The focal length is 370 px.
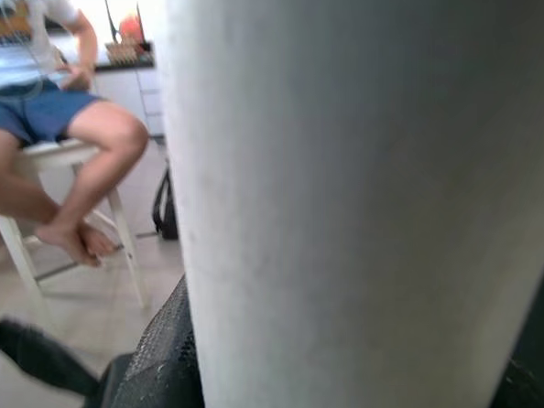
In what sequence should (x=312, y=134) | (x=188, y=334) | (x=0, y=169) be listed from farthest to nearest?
(x=0, y=169) > (x=188, y=334) > (x=312, y=134)

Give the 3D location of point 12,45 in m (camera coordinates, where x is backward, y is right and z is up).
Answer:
(-1.044, -0.735, 0.450)

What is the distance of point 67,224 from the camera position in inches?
41.28

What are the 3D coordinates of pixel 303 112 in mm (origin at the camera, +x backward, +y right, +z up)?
(-45, 4, 11)

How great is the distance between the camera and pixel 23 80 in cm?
106.4

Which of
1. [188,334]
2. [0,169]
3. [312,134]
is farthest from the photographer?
[0,169]

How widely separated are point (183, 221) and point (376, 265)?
0.103 feet

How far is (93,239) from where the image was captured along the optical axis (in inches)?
44.50

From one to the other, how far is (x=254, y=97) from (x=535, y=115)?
3.3 cm

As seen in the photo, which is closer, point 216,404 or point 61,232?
point 216,404

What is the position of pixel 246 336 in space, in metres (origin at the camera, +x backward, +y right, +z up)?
(-0.059, -0.004, -0.021)

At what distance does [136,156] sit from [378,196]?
1.034 m

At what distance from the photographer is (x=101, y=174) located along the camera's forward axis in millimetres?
995

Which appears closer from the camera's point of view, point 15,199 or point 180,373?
point 180,373

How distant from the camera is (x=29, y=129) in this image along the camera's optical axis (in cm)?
100.6

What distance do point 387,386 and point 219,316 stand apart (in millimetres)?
29

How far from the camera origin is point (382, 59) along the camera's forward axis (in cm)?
4.1

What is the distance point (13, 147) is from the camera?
3.099 ft

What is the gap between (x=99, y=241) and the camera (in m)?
1.139

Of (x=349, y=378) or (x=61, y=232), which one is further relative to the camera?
(x=61, y=232)

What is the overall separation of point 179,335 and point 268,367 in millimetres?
18

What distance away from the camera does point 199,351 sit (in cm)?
6.4

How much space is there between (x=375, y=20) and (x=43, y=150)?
1.142 meters
